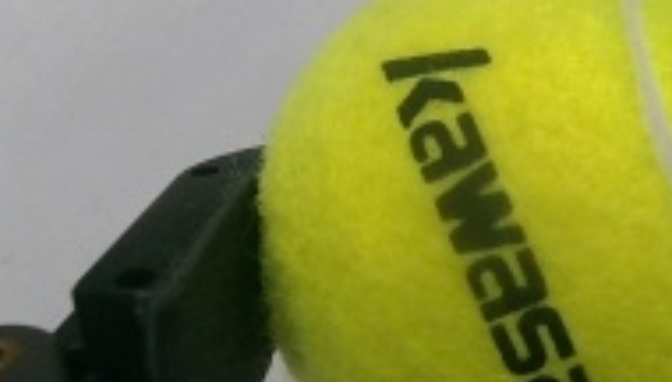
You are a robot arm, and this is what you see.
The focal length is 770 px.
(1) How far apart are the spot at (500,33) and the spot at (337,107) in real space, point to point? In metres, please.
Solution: Around 0.019 m, point to point.
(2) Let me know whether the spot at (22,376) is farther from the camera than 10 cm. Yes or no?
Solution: No
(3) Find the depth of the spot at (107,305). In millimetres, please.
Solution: Its depth is about 79 mm.
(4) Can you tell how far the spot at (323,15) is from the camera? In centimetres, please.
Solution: It's 22.8 cm away.
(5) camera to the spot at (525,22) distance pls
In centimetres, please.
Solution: About 7.9 cm from the camera.
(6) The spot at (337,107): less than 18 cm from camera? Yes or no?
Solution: Yes
